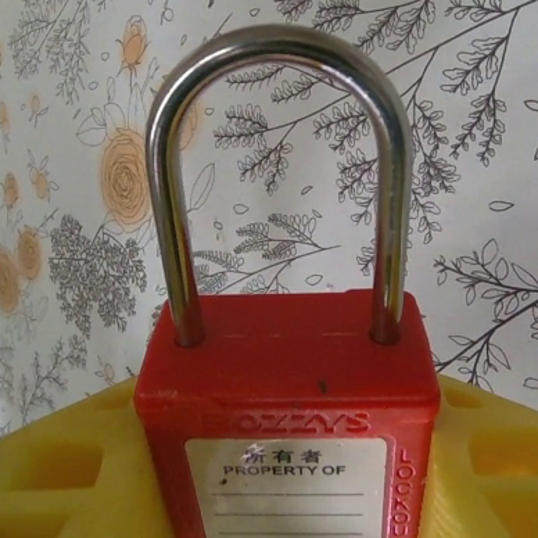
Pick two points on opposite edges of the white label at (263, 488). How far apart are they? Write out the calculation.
Actual size ≈ 2.7 cm
Endpoints: (196, 488), (383, 488)
Size in pixels = 383 - 196 = 187 px
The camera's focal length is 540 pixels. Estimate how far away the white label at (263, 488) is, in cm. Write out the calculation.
Distance = focal length × actual size / size in pixels = 540 × 2.7 / 187 = 7.8 cm
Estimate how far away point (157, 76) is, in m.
0.21
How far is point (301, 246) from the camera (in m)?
0.17
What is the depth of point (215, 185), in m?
0.19
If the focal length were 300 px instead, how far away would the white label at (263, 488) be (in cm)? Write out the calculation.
Distance = focal length × actual size / size in pixels = 300 × 2.7 / 187 = 4.3 cm
